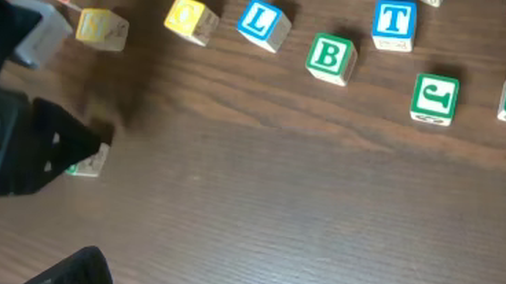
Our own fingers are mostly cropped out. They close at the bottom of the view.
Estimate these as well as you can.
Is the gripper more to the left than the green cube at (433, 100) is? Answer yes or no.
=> Yes.
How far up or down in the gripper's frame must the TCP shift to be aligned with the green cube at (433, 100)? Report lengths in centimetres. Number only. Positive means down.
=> 5.7
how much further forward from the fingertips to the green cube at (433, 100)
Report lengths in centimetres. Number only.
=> 22.1
